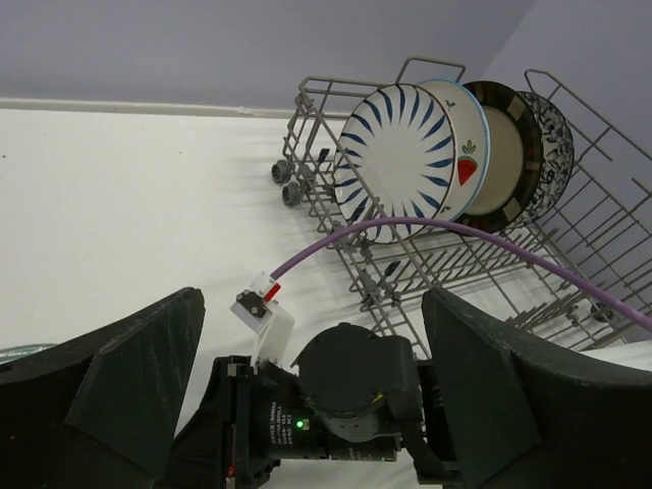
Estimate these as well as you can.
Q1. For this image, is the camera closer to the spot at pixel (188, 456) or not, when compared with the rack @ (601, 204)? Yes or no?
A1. yes

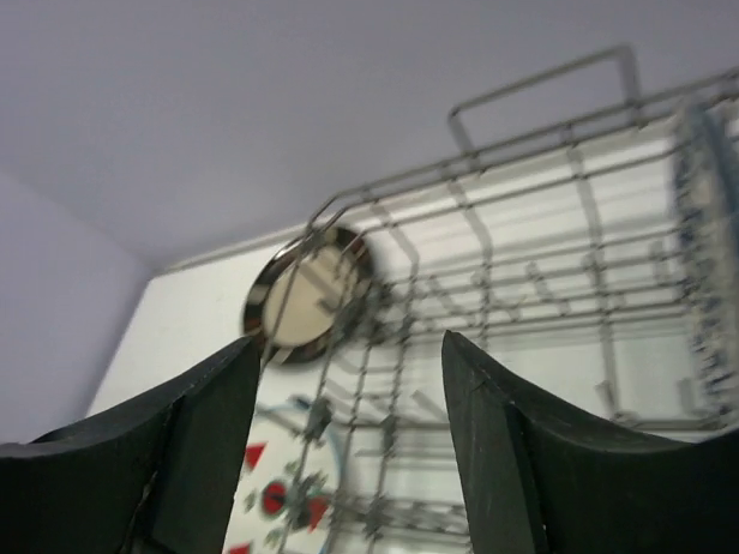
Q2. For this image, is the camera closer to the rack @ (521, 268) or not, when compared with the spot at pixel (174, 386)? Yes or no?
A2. no

